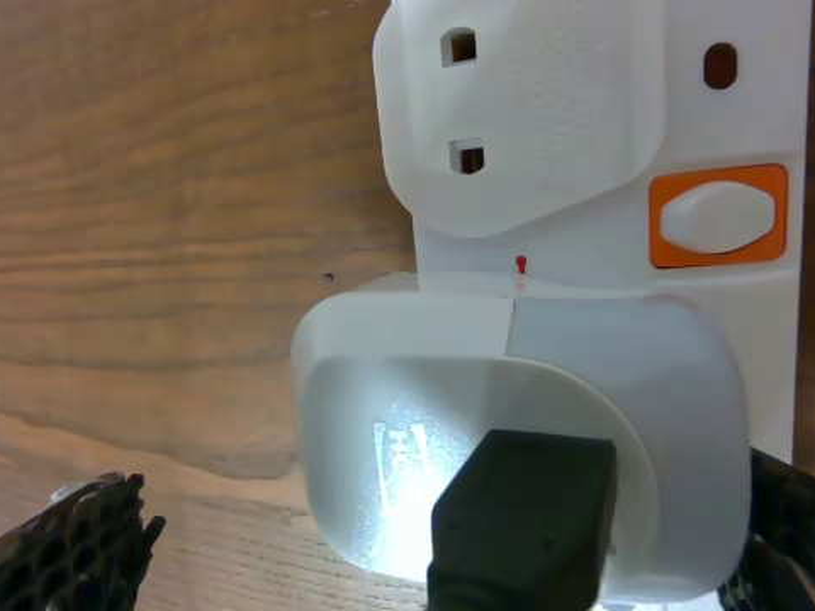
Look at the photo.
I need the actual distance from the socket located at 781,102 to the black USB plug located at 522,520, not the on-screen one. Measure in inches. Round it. About 3 inches.
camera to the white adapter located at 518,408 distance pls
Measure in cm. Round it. 7 centimetres from the camera.
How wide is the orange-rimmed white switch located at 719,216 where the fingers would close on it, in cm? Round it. I'd estimate 2 centimetres.
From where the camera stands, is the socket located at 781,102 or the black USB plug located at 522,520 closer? The black USB plug is nearer the lens.
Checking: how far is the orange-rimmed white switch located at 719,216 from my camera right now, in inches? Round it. 3 inches or so.
